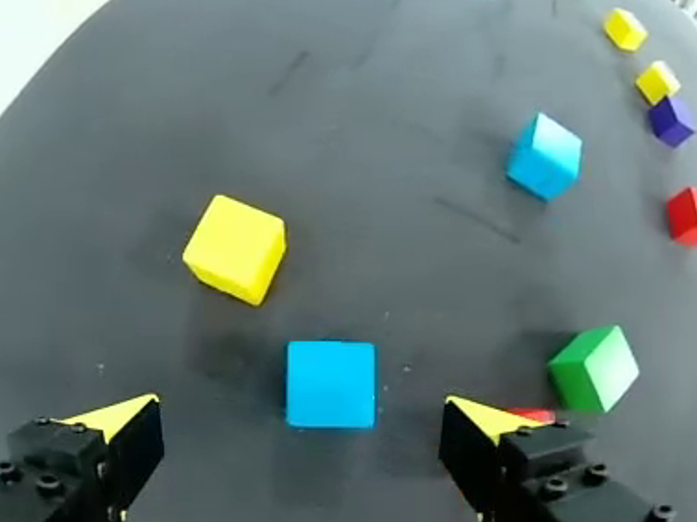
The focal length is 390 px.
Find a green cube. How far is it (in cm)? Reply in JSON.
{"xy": [594, 367], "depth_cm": 12.8}
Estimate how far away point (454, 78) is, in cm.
20.8
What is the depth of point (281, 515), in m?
0.138
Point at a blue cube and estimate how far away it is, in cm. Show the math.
Pixel: (332, 382)
Edges: (286, 385), (377, 385)
Apparent size = 377 - 286 = 91 px
Actual size ≈ 3.1 cm
Depth = focal length · actual size / apparent size = 390 · 3.1 / 91 = 13.3 cm
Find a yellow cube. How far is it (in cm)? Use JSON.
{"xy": [235, 248], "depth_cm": 14.3}
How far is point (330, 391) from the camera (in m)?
0.128
